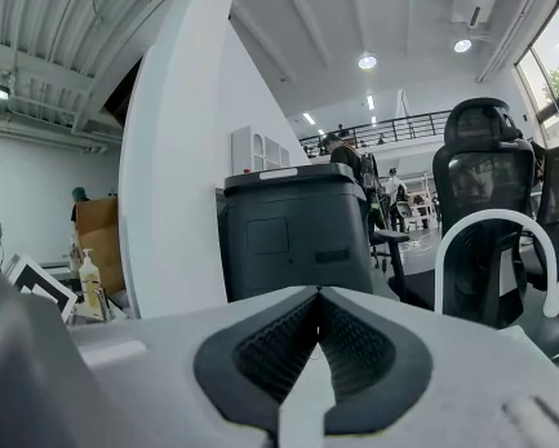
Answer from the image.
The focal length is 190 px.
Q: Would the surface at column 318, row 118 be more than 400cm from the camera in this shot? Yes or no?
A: Yes.
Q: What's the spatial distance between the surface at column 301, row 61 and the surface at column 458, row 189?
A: 579.7cm.
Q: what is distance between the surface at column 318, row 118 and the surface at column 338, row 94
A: 97.8cm.
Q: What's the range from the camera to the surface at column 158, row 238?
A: 52.2cm.
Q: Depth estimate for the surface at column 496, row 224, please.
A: 38.7cm.
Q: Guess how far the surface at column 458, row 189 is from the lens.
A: 41.1cm.
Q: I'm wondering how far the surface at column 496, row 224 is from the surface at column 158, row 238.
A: 101.0cm.
